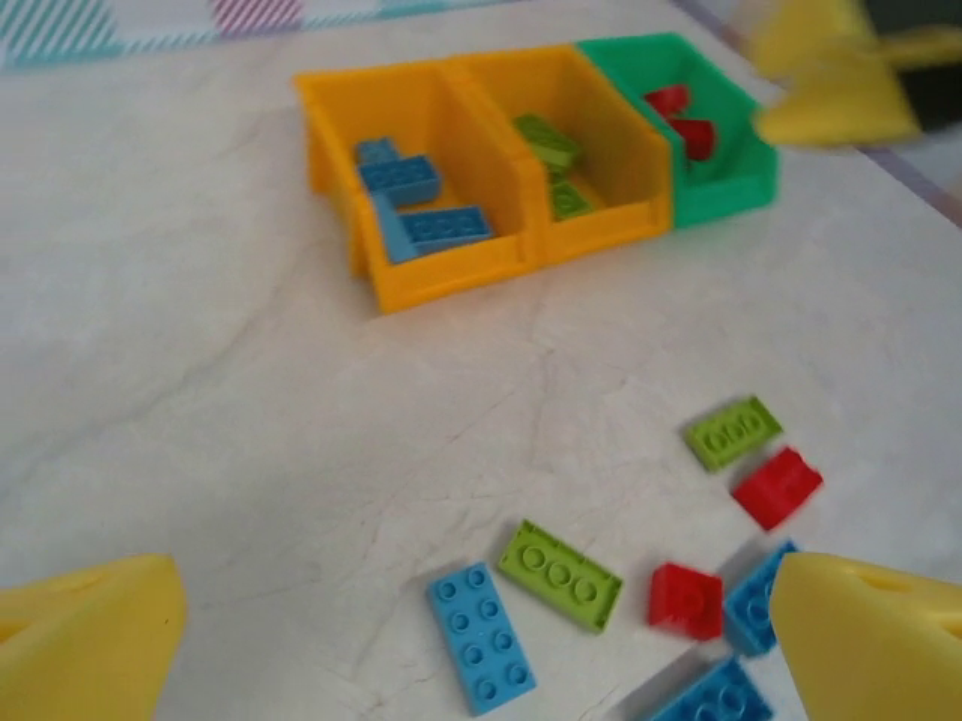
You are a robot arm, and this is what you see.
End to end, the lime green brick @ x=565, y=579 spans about 0.063 m.
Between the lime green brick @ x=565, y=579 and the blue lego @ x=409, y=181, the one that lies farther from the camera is the blue lego.
